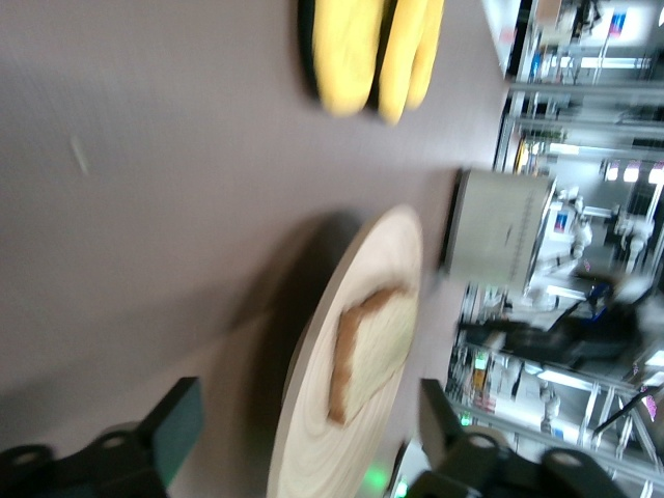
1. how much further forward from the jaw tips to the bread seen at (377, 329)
0.211 meters
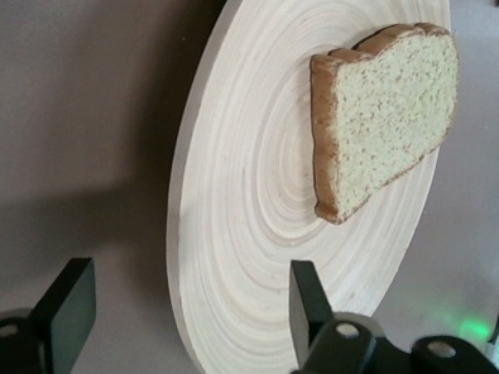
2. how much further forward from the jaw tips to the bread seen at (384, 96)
0.168 meters
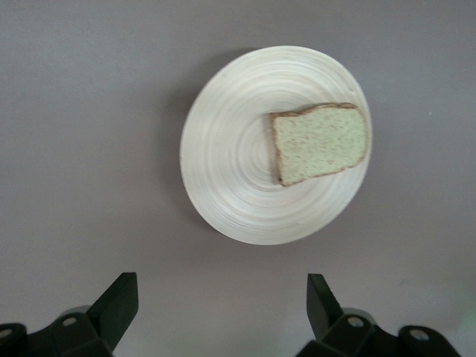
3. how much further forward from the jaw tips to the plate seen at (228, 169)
0.288 meters
